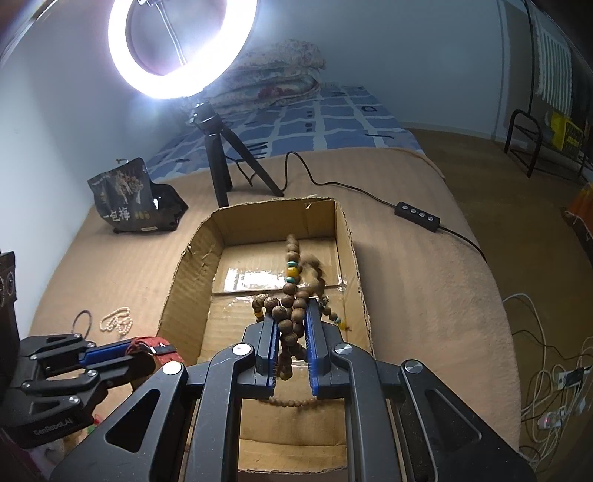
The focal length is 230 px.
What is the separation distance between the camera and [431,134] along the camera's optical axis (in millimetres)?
1221

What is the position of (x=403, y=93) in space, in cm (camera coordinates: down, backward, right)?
(-100.4, -112.3, 73.7)

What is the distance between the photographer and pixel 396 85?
1.090m

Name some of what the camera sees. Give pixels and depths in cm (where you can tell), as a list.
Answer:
- cable remote (416,215)
- strap (155,346): 11.4 cm
- box (200,244): 26.0 cm

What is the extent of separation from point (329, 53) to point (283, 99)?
57.8cm

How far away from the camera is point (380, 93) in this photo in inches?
45.63

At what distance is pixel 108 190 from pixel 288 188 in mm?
376

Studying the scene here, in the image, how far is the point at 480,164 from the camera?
937mm

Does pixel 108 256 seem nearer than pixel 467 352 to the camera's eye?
No

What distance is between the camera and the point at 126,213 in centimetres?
37.3

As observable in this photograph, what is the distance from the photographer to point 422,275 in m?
0.233

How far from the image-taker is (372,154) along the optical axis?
438 mm

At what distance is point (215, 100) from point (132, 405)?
3.796ft

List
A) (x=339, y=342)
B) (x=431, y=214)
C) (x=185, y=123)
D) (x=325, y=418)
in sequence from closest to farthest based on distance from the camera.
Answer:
(x=339, y=342) < (x=325, y=418) < (x=431, y=214) < (x=185, y=123)

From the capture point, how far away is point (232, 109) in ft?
3.005

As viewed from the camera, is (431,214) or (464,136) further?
(464,136)

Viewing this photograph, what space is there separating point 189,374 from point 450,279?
27.2 cm

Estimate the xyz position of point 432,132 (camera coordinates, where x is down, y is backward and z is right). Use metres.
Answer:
(-0.810, -1.250, 0.999)
